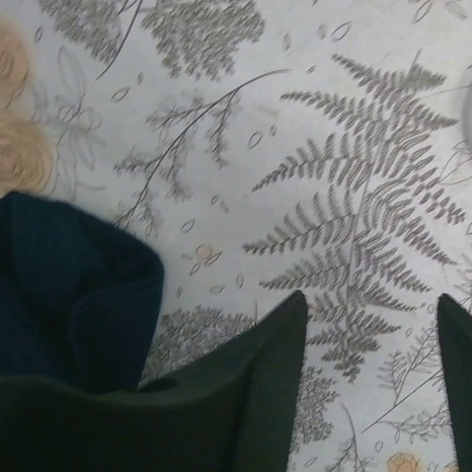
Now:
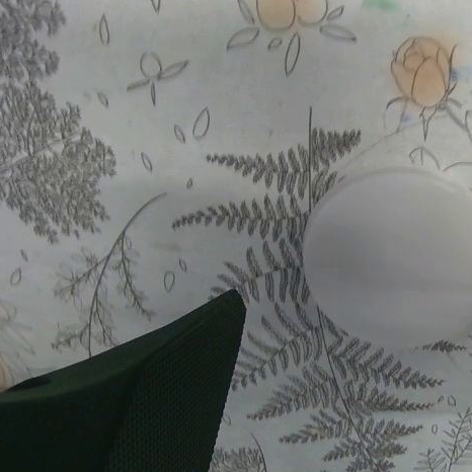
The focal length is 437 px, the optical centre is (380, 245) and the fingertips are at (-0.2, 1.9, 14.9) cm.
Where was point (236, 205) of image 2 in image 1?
[338, 97]
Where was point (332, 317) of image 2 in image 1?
[370, 209]
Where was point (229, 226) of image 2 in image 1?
[325, 112]
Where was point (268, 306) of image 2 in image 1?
[324, 186]
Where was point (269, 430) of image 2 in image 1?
[273, 302]
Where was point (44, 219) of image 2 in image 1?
[176, 55]
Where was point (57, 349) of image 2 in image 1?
[117, 171]
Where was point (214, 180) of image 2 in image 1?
[330, 74]
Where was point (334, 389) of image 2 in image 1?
[345, 275]
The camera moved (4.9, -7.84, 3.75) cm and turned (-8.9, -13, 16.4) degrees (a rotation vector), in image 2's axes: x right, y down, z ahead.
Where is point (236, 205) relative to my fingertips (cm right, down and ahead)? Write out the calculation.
Match in image 1: (338, 97)
Lens distortion: small
Without the rotation = (338, 97) rotated by (8.9, 13, -16.4) degrees = (384, 24)
Disparity in y = 24 − 205 = -181 px
Pixels from centre = 24 − 245 = -221 px
Depth = (focal length × move down − pixels from centre × move ahead) ÷ disparity = (437 × (-7.84) − (-221) × 3.75) ÷ (-181) = (-3426.08 − (-828.75)) ÷ (-181) = -2597.33 ÷ (-181) = 14.3 cm
Right of the camera = (x − centre x) × depth ÷ focal length = (236 − 380) × 14.3 ÷ 437 = -4.7 cm
Down from the camera = (y − centre y) × depth ÷ focal length = (205 − 245) × 14.3 ÷ 437 = -1.3 cm
From the fingertips = (right, down, depth) − fingertips = (-4.7, -1.3, 14.3) − (-0.2, 1.9, 14.9) = (-4.5, -3.2, -0.6) cm
Would the fingertips close on that exact spot? no
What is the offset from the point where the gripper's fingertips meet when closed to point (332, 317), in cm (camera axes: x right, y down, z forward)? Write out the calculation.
Match in image 1: (370, 209)
Lens distortion: small
Without the rotation = (370, 209) rotated by (8.9, 13, -16.4) degrees = (450, 129)
Disparity in y = 129 − 317 = -188 px
Pixels from centre = 129 − 245 = -116 px
Depth = (focal length × move down − pixels from centre × move ahead) ÷ disparity = (437 × (-7.84) − (-116) × 3.75) ÷ (-188) = (-3426.08 − (-435)) ÷ (-188) = -2991.08 ÷ (-188) = 15.9 cm
Right of the camera = (x − centre x) × depth ÷ focal length = (332 − 380) × 15.9 ÷ 437 = -1.7 cm
Down from the camera = (y − centre y) × depth ÷ focal length = (317 − 245) × 15.9 ÷ 437 = 2.6 cm
From the fingertips = (right, down, depth) − fingertips = (-1.7, 2.6, 15.9) − (-0.2, 1.9, 14.9) = (-1.5, 0.7, 1.0) cm
Would the fingertips close on that exact spot? maybe
